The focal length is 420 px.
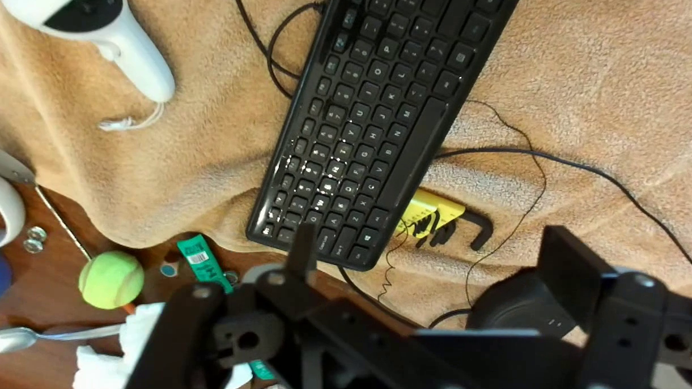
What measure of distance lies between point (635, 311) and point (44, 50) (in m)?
0.447

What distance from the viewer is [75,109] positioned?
15.50 inches

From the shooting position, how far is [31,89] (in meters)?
0.386

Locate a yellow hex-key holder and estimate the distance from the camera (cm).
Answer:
(433, 212), 42.2 cm

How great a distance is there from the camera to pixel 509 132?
0.390m

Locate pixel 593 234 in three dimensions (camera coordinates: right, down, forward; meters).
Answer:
(0.264, 0.043, 0.442)

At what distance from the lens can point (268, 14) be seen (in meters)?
0.345

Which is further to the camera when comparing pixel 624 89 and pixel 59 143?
pixel 59 143

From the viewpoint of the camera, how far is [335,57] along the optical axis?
0.332 m

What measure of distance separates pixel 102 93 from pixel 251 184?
160mm

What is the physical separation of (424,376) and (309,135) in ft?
1.010

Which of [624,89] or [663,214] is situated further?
[663,214]

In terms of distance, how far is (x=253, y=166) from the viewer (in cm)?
41.7

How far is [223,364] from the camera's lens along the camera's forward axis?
11.2cm

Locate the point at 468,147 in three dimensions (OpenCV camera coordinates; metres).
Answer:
(0.116, -0.045, 0.394)

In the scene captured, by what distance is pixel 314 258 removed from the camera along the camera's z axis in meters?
0.145

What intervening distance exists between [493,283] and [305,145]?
27.5 centimetres
